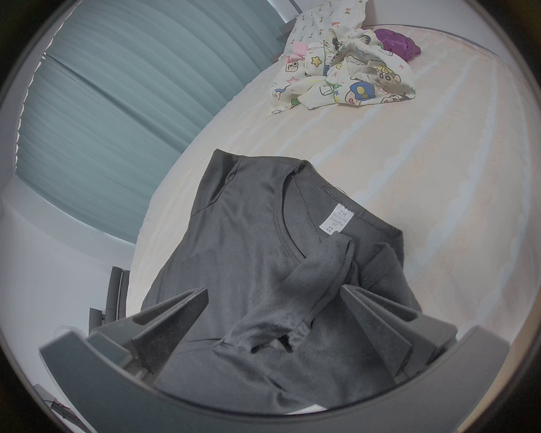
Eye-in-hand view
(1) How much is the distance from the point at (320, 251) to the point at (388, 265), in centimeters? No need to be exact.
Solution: My estimate is 6 centimeters.
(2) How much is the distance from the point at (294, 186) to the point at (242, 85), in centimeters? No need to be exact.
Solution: My estimate is 150 centimeters.
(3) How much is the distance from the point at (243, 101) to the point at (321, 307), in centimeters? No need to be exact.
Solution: My estimate is 82 centimeters.
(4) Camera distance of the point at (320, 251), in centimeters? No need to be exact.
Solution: Maybe 11 centimeters.
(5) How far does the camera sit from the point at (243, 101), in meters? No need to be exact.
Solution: Somewhere near 0.59 meters.
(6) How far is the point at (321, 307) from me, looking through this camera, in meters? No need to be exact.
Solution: Estimated at 0.10 meters.
